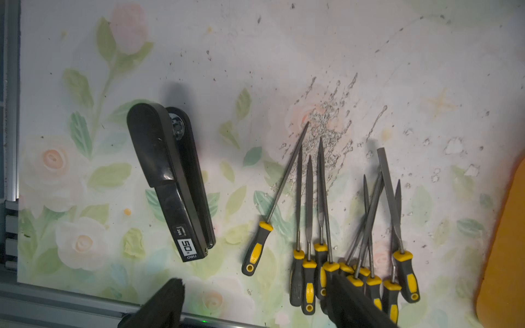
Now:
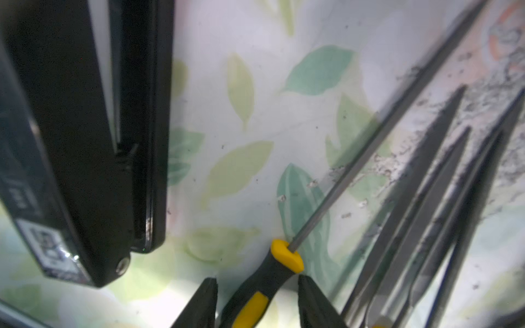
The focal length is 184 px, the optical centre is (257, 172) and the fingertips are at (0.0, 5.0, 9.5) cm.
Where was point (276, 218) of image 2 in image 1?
[257, 213]
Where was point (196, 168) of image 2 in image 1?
[220, 206]
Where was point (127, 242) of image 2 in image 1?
[205, 242]
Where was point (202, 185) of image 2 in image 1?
[224, 212]
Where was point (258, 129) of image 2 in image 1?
[239, 183]
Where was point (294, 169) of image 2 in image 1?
[257, 192]
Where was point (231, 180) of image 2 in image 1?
[235, 205]
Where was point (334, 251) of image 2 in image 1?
[285, 217]
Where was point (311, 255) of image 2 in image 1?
[276, 223]
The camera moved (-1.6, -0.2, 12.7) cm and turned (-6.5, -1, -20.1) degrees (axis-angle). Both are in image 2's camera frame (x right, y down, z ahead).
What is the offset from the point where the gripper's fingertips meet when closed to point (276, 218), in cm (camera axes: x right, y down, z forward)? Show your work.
Match in image 1: (257, 213)
Lens distortion: small, but non-square pixels can throw off triangulation
Depth by eye ≈ 8.6 cm
Right of the camera ≈ 0.9 cm
Down from the camera ≈ 2.0 cm
Offset = (right, down, depth) − fingertips = (0.9, 2.0, 8.6) − (0.0, 5.0, 9.5) = (0.9, -3.0, -0.9) cm
Between the fingers? no
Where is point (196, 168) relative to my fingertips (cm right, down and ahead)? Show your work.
Match in image 1: (220, 206)
Lens distortion: small, but non-square pixels can throw off triangulation
Depth by eye ≈ 8.4 cm
Right of the camera = (x − centre x) × depth ÷ focal length = (196 − 257) × 8.4 ÷ 184 = -2.8 cm
Down from the camera = (y − centre y) × depth ÷ focal length = (168 − 172) × 8.4 ÷ 184 = -0.2 cm
Offset = (right, down, depth) − fingertips = (-2.8, -0.2, 8.4) − (0.0, 5.0, 9.5) = (-2.8, -5.2, -1.1) cm
Between the fingers? no
